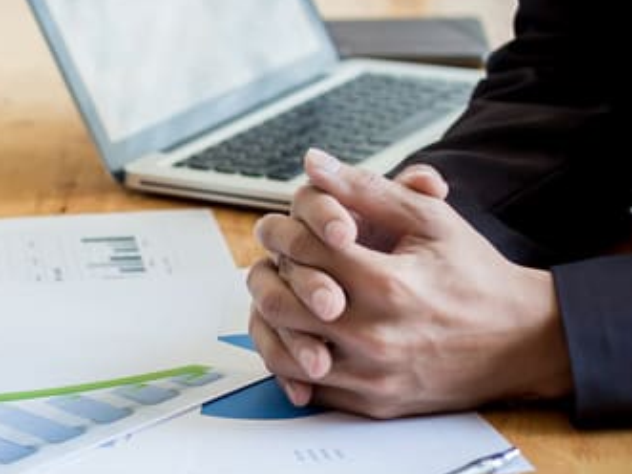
### Estimate how far from the lens the laptop keyboard located at (335,127) is. Give it in feet.
5.1 ft

### Report the depth value at the surface at (611,111). Give it in feet.
4.5 ft

### What depth would a depth sensor at the camera report for the surface at (371,113)? Give it in feet.
5.2 ft

### Tell me the distance from the camera to the surface at (216,138). Give it in feet.
5.1 ft

### I want to know how far the surface at (58,255) is from the laptop keyboard located at (335,127). Give it in feet.
0.8 ft

### I'd like the distance from the camera to the surface at (58,255). Give it in feet.
4.6 ft

